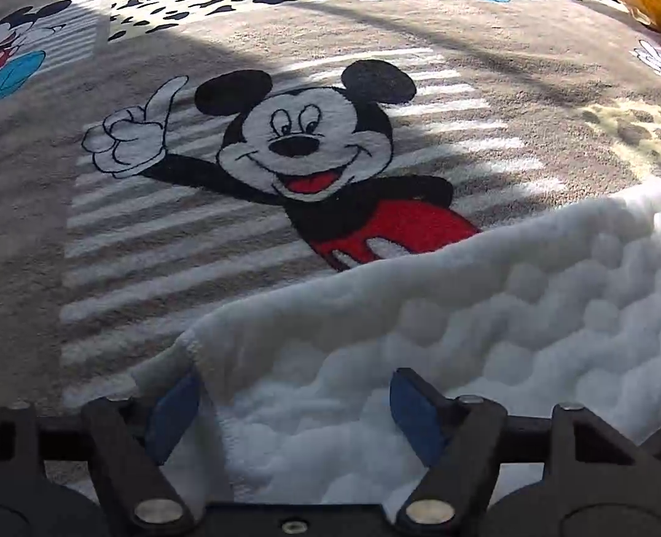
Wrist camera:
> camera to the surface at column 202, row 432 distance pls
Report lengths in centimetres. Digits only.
15.5
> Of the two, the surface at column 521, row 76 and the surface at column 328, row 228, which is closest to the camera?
surface at column 328, row 228
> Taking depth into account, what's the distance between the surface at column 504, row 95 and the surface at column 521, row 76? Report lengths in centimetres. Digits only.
4.9
